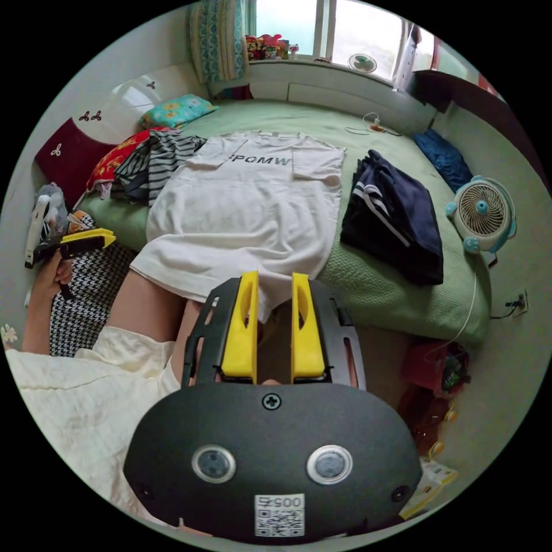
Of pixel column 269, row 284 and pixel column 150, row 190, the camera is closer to pixel column 269, row 284.
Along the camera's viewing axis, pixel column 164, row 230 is 333 millimeters out.
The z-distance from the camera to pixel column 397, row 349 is 642 millimeters.
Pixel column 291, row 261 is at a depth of 286 millimeters.
